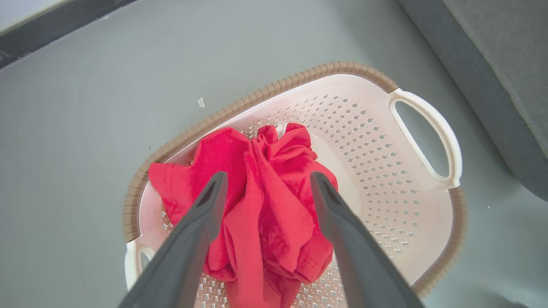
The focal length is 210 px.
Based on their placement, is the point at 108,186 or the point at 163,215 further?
the point at 108,186

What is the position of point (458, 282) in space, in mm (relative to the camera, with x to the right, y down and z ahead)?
(333, 240, 354)

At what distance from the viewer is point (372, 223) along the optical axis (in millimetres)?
275

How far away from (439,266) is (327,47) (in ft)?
1.259

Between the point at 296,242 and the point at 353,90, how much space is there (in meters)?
0.164

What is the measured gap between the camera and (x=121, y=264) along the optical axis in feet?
0.953

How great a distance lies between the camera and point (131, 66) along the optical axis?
13.61 inches

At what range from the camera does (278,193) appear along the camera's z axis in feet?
0.598

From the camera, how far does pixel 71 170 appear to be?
30.3cm

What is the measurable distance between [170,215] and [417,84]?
47.1cm

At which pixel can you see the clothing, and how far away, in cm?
[274, 205], 18.1 cm

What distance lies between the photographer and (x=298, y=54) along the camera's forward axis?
39.5 centimetres

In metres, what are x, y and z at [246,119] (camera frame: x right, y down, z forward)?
(-0.027, -0.031, 0.219)

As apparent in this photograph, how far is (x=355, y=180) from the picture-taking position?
0.983ft

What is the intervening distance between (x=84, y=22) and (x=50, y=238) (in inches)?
14.12

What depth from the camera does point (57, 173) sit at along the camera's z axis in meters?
0.299

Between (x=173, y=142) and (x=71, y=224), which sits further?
(x=71, y=224)

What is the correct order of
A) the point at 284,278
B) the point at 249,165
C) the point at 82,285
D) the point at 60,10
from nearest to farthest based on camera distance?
the point at 249,165
the point at 284,278
the point at 82,285
the point at 60,10
